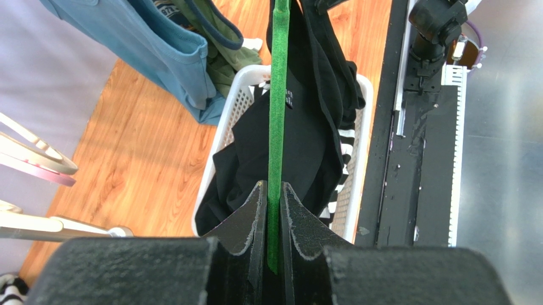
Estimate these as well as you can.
Q: Tell me the distance from the viewpoint to the surface at (291, 197).
1. 9.6 in 2. 4.8 in 3. 6.8 in 4. 3.4 in
A: 2. 4.8 in
Q: I want to know how far the surface at (502, 81) is from the camera.
1. 21.6 in 2. 42.1 in
A: 1. 21.6 in
Q: The surface at (200, 137) is how far from the camera?
1. 16.3 in 2. 39.1 in 3. 25.2 in
A: 3. 25.2 in
Q: What's the distance from my viewpoint to the surface at (345, 156)?
1. 40.0 in 2. 18.3 in
A: 2. 18.3 in
Q: Tell me if the surface at (506, 257) is nearer to the camera than 40 in.
1. No 2. Yes
A: 2. Yes
Q: Tell me the distance from the camera to the surface at (399, 102).
1. 7.7 in 2. 22.7 in 3. 13.2 in
A: 2. 22.7 in
